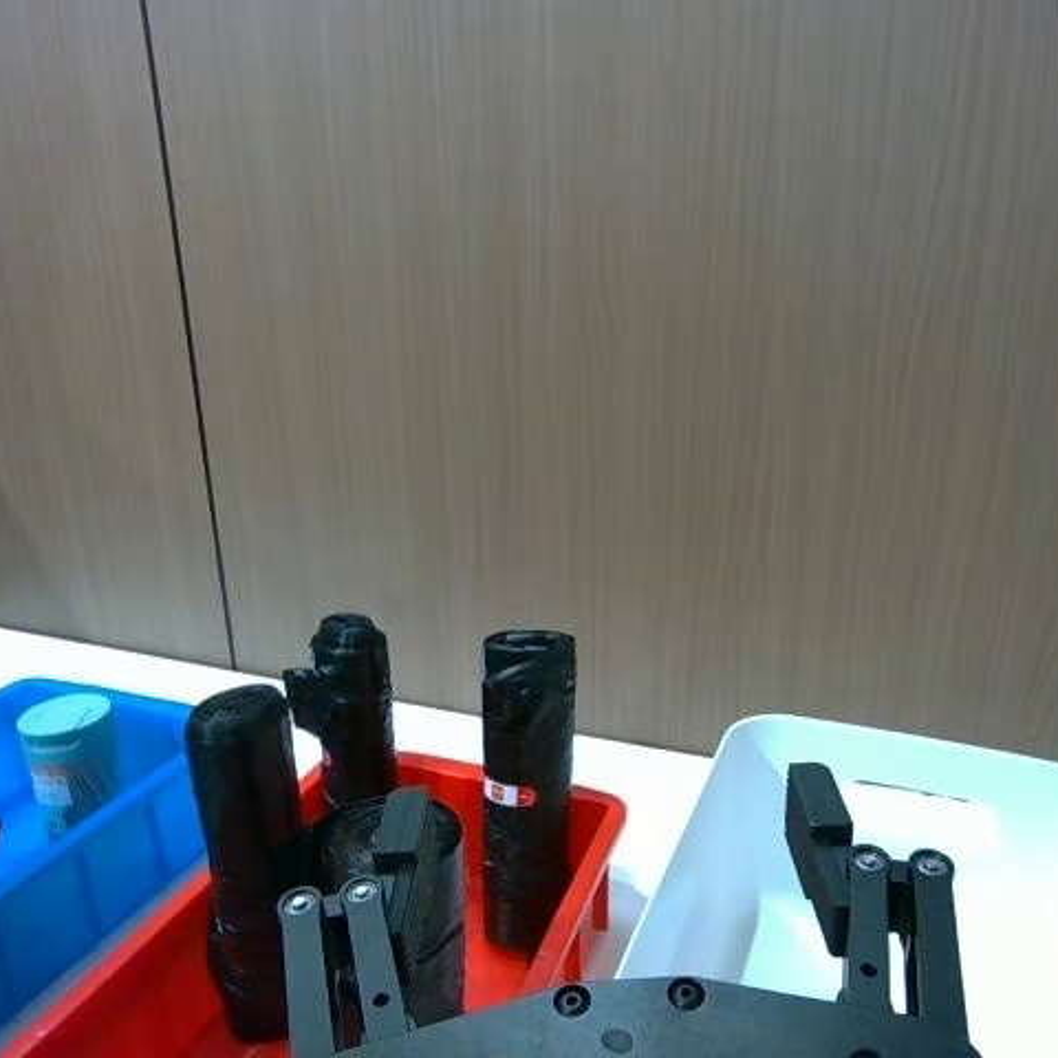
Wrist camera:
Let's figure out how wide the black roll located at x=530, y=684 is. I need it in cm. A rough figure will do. 4
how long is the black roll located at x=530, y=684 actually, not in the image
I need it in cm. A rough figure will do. 16
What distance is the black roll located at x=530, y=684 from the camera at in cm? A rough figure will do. 41
